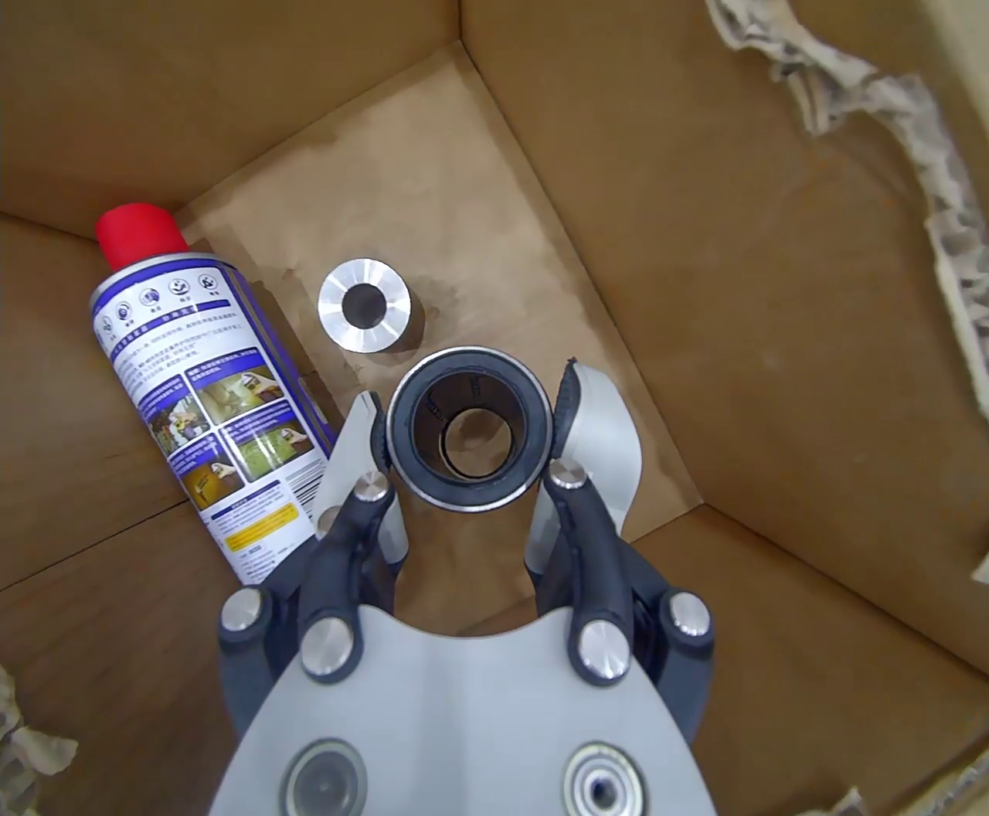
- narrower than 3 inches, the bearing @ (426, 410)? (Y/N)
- Y
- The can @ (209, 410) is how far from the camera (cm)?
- 13.9 centimeters
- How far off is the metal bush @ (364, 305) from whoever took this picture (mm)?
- 155 millimeters
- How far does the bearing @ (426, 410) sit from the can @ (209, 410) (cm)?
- 8.7 centimeters
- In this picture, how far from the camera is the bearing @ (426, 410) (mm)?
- 119 millimeters
